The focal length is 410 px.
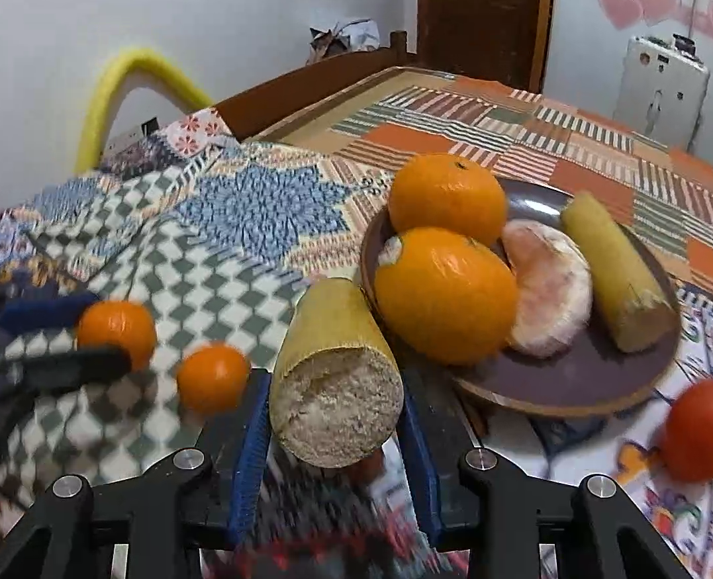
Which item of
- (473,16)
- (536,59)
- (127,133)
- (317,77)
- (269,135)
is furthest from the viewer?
(473,16)

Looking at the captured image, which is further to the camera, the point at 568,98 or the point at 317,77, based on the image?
the point at 568,98

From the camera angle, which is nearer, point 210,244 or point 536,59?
point 210,244

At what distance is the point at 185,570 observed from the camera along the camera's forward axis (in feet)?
0.17

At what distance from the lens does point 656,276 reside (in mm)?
205

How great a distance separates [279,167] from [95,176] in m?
0.35

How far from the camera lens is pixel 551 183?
0.69 metres

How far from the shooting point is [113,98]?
1007 mm

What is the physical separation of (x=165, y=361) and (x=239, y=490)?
144mm

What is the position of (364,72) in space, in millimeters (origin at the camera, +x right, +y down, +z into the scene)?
(31, -639, 1091)

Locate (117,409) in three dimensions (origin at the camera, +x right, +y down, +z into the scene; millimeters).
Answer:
(-115, 59, 169)

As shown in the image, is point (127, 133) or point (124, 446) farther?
point (127, 133)

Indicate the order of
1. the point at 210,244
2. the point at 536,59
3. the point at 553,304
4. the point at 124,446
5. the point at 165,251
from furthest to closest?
the point at 536,59
the point at 210,244
the point at 165,251
the point at 553,304
the point at 124,446

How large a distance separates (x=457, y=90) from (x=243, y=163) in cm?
92.7

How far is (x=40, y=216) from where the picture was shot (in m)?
0.40

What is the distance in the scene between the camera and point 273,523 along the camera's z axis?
0.449 feet

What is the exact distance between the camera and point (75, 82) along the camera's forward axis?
34.21 inches

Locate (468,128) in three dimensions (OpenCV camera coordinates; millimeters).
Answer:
(259, -365, 860)

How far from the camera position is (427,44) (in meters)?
2.42

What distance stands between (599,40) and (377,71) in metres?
1.21

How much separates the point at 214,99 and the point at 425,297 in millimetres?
1529

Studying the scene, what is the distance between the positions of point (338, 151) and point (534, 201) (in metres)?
0.57

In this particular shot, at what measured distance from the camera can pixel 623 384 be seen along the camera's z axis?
6.23 inches
